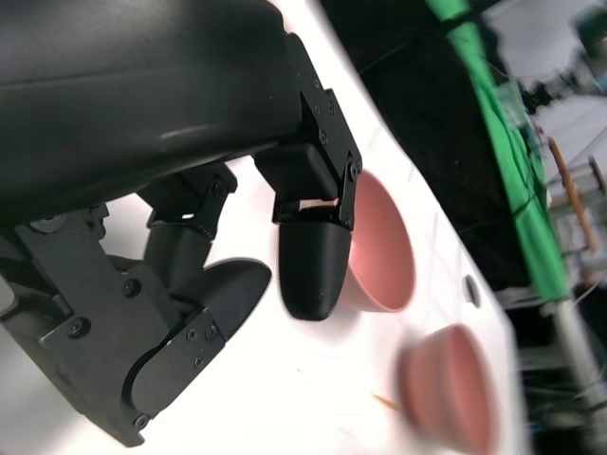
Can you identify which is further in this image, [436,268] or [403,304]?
[436,268]

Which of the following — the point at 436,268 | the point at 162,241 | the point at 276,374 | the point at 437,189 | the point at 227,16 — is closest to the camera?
the point at 227,16

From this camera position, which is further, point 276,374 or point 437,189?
point 437,189

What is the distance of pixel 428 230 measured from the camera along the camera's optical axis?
582mm

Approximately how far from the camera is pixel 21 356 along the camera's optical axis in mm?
146

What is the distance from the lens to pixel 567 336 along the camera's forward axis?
113.5cm

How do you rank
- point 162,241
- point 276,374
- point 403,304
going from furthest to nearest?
point 403,304 → point 276,374 → point 162,241

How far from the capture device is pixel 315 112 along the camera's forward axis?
0.384 ft

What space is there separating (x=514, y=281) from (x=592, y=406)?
53.7 centimetres

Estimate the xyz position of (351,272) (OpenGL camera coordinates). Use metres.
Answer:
(0.029, -0.030, -0.254)

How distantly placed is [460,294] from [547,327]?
91.1 centimetres

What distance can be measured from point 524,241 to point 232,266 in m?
1.031

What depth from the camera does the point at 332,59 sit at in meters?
0.492

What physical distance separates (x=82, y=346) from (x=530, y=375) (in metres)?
1.546

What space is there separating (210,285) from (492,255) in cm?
105.2

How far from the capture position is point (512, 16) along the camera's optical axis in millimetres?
1474

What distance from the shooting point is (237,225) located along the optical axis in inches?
10.14

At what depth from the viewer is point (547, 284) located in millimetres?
1009

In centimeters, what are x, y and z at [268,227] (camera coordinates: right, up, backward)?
(-3.0, 0.0, -28.5)

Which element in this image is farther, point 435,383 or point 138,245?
point 435,383

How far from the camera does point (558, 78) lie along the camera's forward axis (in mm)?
1188

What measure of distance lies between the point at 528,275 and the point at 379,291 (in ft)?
2.896

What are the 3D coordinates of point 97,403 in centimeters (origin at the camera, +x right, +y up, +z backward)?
(-4.3, -3.6, -7.5)
